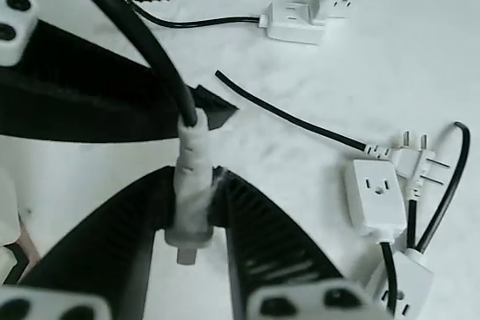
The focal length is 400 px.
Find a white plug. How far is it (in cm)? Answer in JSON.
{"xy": [191, 146], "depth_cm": 11.4}
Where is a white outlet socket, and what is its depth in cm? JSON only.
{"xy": [375, 194], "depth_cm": 25.4}
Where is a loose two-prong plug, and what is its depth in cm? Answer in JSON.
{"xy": [416, 151], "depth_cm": 26.9}
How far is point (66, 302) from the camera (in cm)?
7.3
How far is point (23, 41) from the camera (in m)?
0.093
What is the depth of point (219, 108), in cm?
12.4
